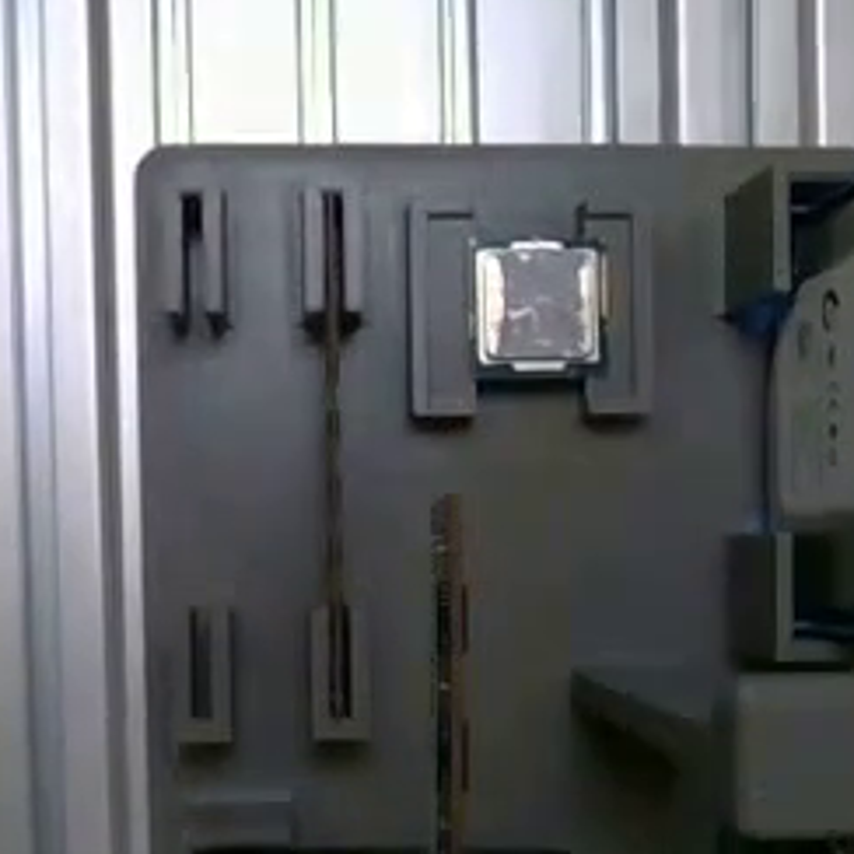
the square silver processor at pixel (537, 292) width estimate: 3.3 cm
